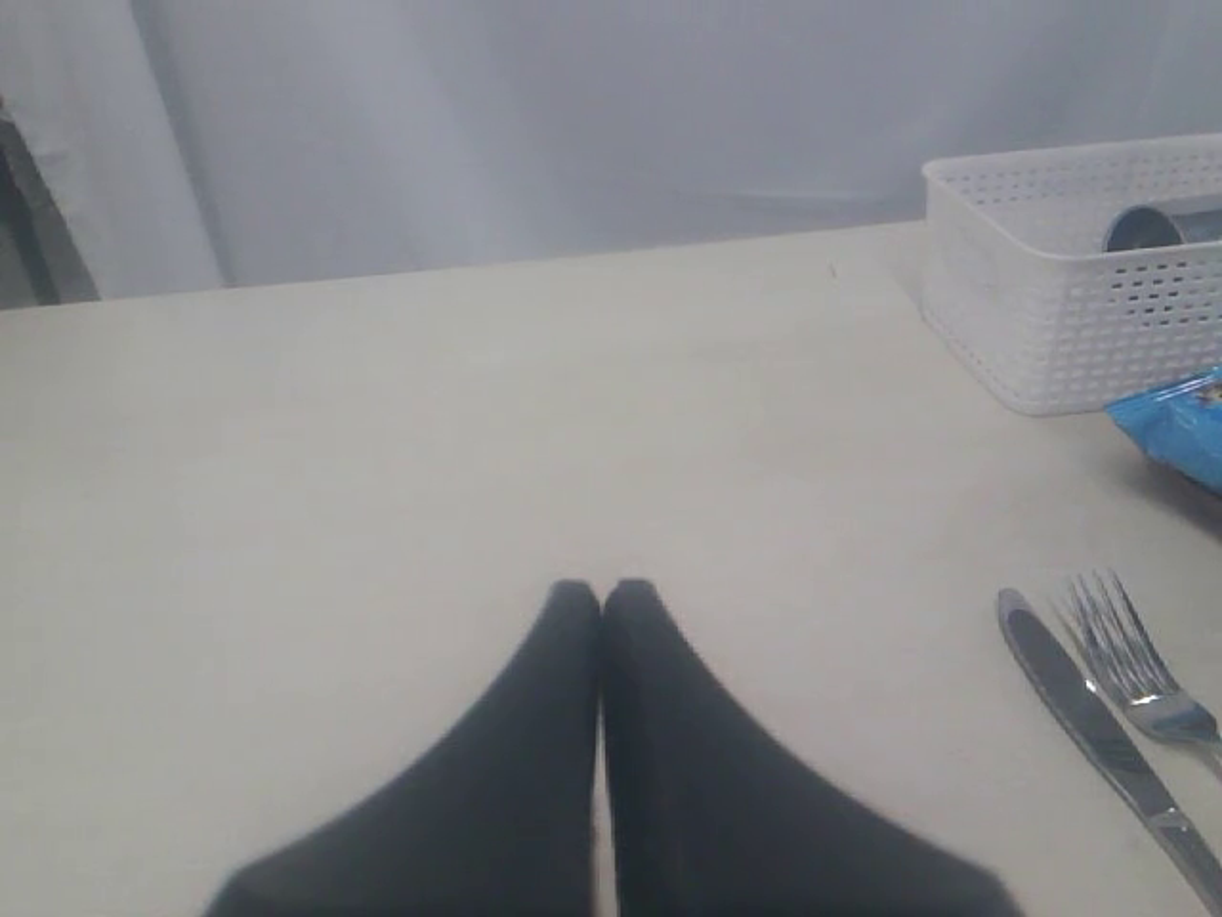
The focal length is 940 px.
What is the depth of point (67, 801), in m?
0.33
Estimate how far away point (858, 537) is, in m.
0.41
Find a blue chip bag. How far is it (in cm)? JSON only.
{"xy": [1173, 421], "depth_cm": 38.9}
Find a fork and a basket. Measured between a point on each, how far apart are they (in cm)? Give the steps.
Fork: pixel (1104, 625), depth ≈ 35.2 cm
Basket: pixel (1062, 325), depth ≈ 44.6 cm
Gap in the image plane ≈ 12.4 cm
Depth gap = 44.6 - 35.2 = 9.4 cm
Straight-line distance = √(gap in the image plane² + depth gap²) = √(12.4² + 9.4²) = 15.6 cm
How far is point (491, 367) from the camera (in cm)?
55.9
